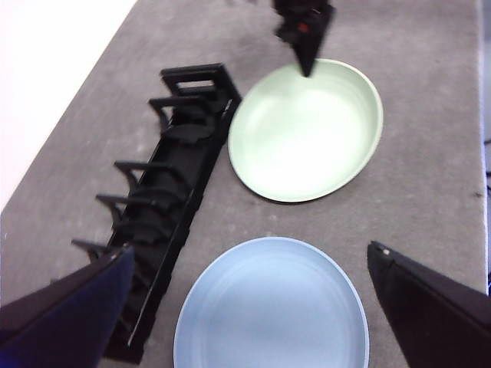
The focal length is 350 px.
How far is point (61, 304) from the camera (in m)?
0.088
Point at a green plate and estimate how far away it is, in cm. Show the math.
Pixel: (304, 134)
Opposite edges: (228, 146), (382, 116)
Size in the image = √((382 − 228)² + (146 − 116)²) = 157 px
True size ≈ 20.5 cm
Distance from the camera = focal length × true size ÷ size in the image = 350 × 20.5 ÷ 157 = 45.7 cm
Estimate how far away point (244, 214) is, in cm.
45.1
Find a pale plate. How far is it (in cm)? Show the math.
Pixel: (273, 304)
Opposite edges: (185, 302), (360, 302)
Size in the image = 360 − 185 = 175 px
True size ≈ 18.6 cm
Distance from the camera = focal length × true size ÷ size in the image = 350 × 18.6 ÷ 175 = 37.2 cm
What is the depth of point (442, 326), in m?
0.091
